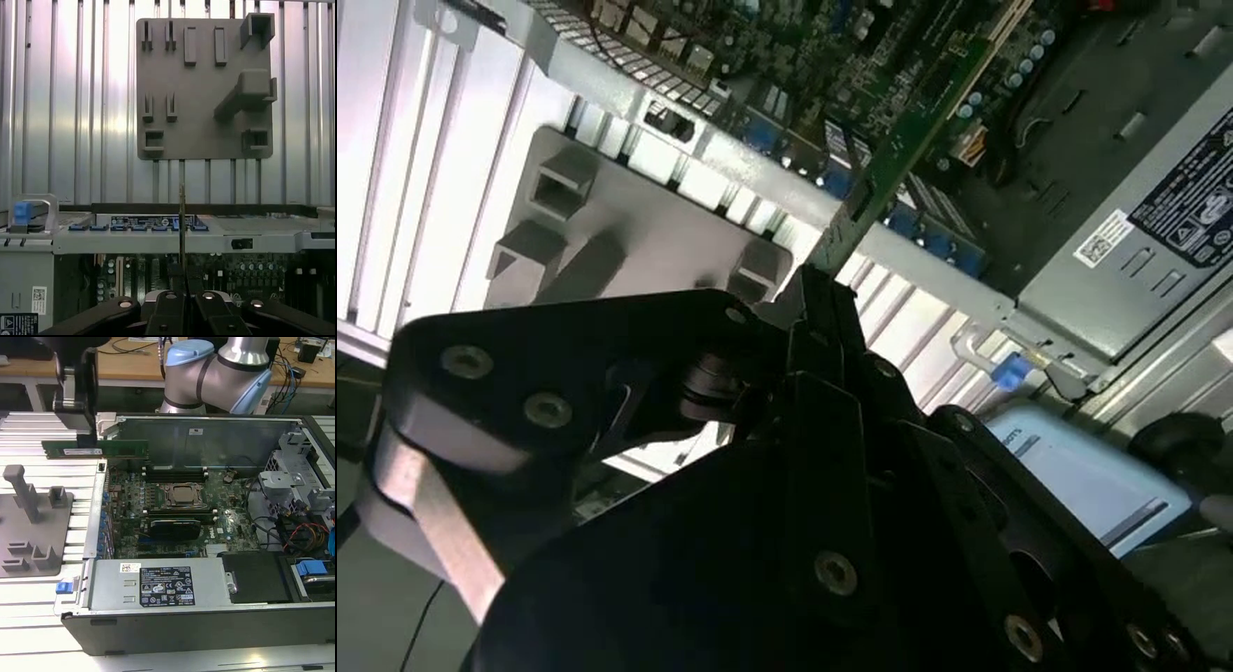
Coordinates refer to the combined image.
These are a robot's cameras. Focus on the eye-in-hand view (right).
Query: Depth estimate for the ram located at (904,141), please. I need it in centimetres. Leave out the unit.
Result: 15.8
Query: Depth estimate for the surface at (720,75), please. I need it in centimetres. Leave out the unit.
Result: 34.5
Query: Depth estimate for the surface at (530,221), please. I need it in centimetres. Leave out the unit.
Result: 41.8
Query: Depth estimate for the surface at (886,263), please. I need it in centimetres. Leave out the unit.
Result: 24.9
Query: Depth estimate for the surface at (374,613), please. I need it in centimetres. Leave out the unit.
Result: 153.2
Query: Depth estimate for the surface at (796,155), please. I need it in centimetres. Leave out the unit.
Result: 26.7
